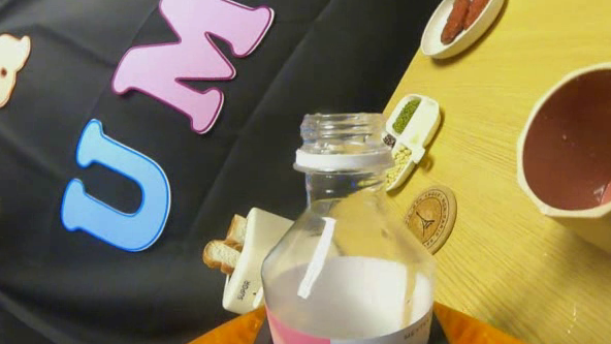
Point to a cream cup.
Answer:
[608, 161]

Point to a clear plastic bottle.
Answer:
[348, 300]

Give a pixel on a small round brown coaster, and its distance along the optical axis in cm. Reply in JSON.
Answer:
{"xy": [431, 217], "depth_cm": 39.5}

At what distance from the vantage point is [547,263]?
214 millimetres

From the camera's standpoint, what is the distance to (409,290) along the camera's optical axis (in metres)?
0.097

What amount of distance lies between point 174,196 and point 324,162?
0.690 m

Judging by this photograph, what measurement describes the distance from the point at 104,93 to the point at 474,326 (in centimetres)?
82.0

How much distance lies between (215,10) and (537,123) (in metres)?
0.745

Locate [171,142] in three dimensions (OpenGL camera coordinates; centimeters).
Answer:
(-29.7, 7.4, -70.4)

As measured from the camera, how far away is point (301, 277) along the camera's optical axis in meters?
0.101

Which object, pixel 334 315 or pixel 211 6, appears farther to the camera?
pixel 211 6

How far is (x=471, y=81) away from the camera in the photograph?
467 millimetres

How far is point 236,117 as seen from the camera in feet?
2.361

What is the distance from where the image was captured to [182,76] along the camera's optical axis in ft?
2.265

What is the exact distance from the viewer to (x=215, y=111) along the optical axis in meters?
0.711

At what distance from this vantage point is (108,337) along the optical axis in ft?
2.392

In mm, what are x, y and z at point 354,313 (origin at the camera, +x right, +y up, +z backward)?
(14, -50, -94)

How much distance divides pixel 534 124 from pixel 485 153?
23.5 centimetres

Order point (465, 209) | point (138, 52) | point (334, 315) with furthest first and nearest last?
point (138, 52) → point (465, 209) → point (334, 315)

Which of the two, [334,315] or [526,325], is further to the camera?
[526,325]
